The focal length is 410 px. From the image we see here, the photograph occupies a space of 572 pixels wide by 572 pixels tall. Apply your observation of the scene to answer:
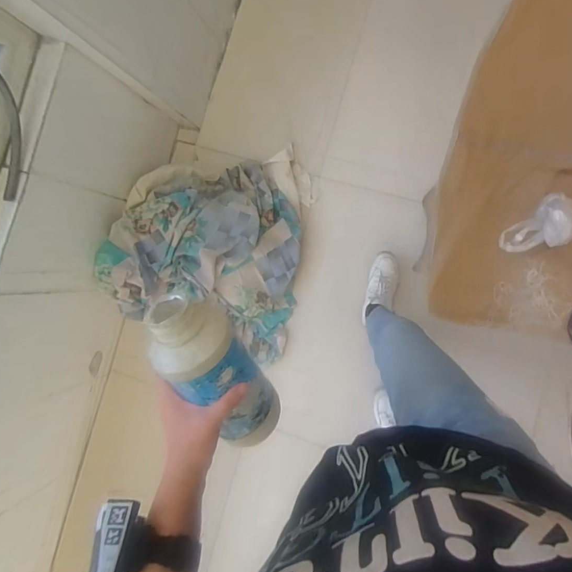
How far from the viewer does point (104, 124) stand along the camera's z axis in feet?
3.463

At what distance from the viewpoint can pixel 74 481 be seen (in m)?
1.408

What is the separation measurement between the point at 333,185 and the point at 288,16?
0.612 meters

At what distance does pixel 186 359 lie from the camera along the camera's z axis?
43.6 cm

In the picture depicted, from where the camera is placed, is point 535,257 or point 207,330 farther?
point 535,257

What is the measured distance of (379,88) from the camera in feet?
4.074

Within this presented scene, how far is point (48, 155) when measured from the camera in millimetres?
934

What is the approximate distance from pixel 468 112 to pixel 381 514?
2.312 feet

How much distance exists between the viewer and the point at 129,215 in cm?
117.3

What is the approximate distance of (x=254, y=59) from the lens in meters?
1.293

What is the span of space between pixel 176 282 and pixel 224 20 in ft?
2.893

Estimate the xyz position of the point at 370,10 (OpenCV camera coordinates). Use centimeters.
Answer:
(28.1, -92.4, 123.9)

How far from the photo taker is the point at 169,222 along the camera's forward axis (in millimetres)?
1145

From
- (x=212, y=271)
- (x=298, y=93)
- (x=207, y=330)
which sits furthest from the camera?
(x=298, y=93)

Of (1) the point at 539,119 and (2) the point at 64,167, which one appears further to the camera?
(2) the point at 64,167

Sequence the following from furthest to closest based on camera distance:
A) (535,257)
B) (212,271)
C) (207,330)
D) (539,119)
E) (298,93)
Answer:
(298,93) > (212,271) > (535,257) > (539,119) > (207,330)

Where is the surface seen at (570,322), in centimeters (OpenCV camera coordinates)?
(60.3, 7.6, 83.4)

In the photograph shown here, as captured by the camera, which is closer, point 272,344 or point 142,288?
point 142,288

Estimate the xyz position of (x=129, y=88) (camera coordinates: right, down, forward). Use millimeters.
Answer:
(-421, -538, 1085)

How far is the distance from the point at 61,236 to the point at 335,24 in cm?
106.3

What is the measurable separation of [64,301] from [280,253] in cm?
58.8

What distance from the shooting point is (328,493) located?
0.377m

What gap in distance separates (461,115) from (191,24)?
87.6cm
